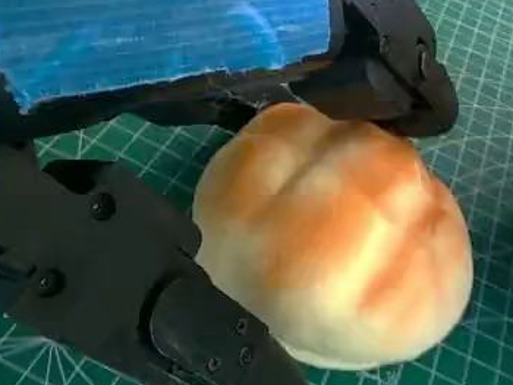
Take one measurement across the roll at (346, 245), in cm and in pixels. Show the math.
Real size ≈ 7.7 cm
Endpoints: (232, 137), (444, 337)
Size in the image = √((444 - 232)² + (337 - 137)²) = 291 px
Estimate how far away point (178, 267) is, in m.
0.091
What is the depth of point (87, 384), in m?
0.141
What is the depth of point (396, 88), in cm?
12.6
